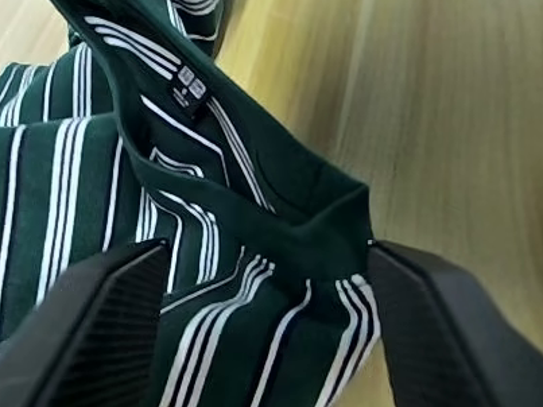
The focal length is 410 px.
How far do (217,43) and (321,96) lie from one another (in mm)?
76

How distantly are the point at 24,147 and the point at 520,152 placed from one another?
0.187 meters

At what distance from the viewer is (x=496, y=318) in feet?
0.211

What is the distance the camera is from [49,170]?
154 millimetres

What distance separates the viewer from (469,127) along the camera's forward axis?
0.544ft

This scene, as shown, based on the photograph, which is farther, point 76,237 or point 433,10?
point 433,10

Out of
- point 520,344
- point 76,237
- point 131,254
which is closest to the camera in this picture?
point 520,344

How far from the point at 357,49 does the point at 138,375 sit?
0.179 metres

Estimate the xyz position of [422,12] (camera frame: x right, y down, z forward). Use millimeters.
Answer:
(72, -92, 202)

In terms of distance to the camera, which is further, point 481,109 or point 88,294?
point 481,109

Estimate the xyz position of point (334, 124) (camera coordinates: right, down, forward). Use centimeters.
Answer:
(2.9, -3.6, 18.7)

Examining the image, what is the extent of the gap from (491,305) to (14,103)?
259mm

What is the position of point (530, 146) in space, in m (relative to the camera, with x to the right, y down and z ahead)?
(0.095, -0.021, 0.155)

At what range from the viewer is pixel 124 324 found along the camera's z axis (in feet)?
0.236

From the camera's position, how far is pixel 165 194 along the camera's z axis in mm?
148

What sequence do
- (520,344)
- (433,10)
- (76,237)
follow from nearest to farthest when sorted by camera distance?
(520,344)
(76,237)
(433,10)

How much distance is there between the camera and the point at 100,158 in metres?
0.156

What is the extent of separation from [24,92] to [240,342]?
20.2cm

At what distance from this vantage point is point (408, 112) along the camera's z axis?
6.99 inches

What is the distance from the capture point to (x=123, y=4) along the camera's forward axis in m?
0.133

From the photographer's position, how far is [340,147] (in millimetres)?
180

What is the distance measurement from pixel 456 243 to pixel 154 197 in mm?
110
